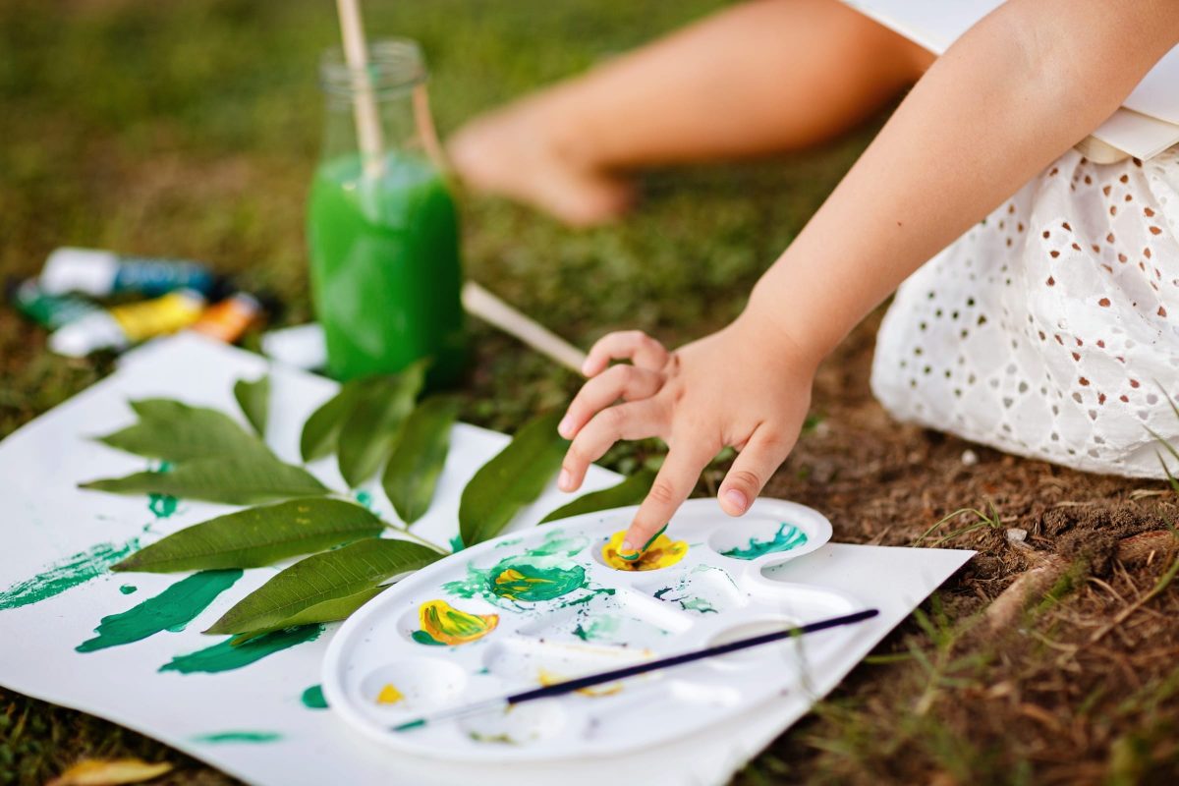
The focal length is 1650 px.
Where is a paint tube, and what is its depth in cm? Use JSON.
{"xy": [122, 273], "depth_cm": 90.0}
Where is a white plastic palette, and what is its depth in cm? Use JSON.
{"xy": [588, 637], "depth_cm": 61.4}
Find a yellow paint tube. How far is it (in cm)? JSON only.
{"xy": [129, 324], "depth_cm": 85.9}
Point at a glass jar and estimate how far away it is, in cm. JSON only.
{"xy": [383, 224], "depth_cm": 75.4}
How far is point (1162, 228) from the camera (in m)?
0.654
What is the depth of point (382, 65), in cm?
75.3
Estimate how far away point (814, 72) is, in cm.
86.9
